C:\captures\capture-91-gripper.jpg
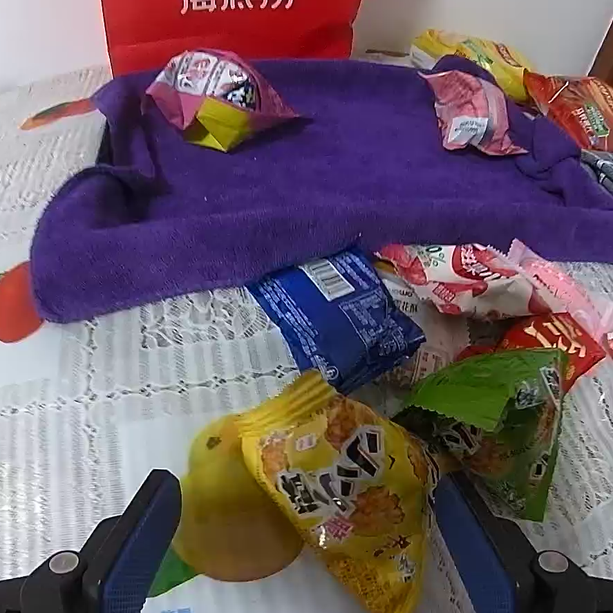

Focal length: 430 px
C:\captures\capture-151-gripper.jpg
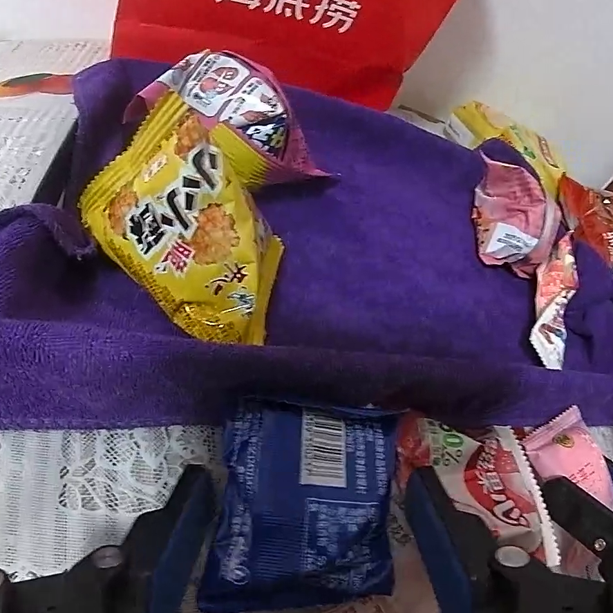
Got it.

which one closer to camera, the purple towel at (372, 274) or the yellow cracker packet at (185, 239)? the yellow cracker packet
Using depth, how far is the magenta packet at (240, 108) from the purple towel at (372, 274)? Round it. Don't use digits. four inches
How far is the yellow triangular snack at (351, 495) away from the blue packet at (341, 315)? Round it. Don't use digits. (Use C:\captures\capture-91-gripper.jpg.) three inches
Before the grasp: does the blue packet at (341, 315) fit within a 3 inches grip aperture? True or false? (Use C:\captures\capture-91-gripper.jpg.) true
